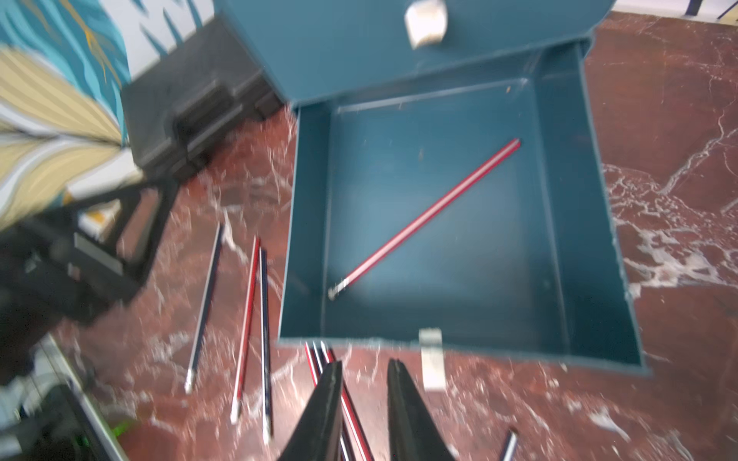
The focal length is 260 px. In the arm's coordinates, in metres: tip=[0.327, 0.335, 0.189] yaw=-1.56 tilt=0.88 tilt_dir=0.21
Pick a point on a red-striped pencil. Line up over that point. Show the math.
Red-striped pencil: pixel (513, 145)
Where the gripper would land: (404, 354)
Offset right in the image ≈ 0.101 m
Offset up in the image ≈ 0.145 m
Image right, in the arm's axes = (cos(yaw), sin(yaw)) = (cos(-1.56), sin(-1.56)) = (0.011, -1.000)
Image up, in the arm's axes = (-sin(yaw), cos(yaw)) = (1.000, 0.011)
Move = offset right × image right + offset up × image up = 0.101 × (0.011, -1.000) + 0.145 × (1.000, 0.011) = (0.146, -0.099) m
Goal = tip + move = (0.327, 0.335) + (0.146, -0.099) = (0.473, 0.236) m
Length of the move = √(0.146² + (-0.099)²) = 0.176 m
Lined up before moving (within 0.02 m)? 0.176 ≥ 0.02, so no
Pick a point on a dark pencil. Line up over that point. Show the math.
Dark pencil: pixel (219, 232)
Where the gripper would land: (404, 354)
Offset right in the image ≈ -0.246 m
Offset up in the image ≈ 0.138 m
Image right, in the arm's axes = (cos(yaw), sin(yaw)) = (cos(-1.56), sin(-1.56)) = (0.011, -1.000)
Image up, in the arm's axes = (-sin(yaw), cos(yaw)) = (1.000, 0.011)
Move = offset right × image right + offset up × image up = -0.246 × (0.011, -1.000) + 0.138 × (1.000, 0.011) = (0.135, 0.248) m
Goal = tip + move = (0.327, 0.335) + (0.135, 0.248) = (0.462, 0.583) m
Length of the move = √(0.135² + 0.248²) = 0.282 m
Lined up before moving (within 0.02 m)? 0.282 ≥ 0.02, so no
